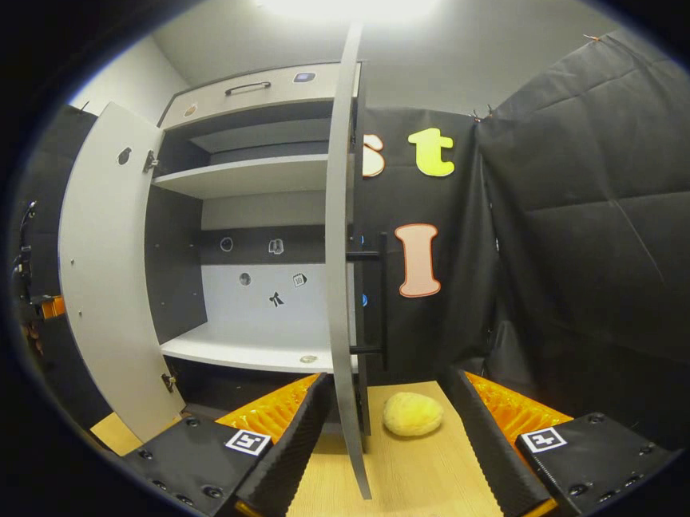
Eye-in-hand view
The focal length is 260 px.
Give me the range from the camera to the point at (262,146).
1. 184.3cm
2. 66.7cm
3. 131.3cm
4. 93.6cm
2.
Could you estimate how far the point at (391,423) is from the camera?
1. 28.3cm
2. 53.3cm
2.
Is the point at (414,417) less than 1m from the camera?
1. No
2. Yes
2.
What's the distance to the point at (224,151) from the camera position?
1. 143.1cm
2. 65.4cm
2.
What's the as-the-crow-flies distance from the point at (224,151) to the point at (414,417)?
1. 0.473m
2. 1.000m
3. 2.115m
2.
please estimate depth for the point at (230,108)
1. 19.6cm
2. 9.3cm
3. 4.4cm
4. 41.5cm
4.
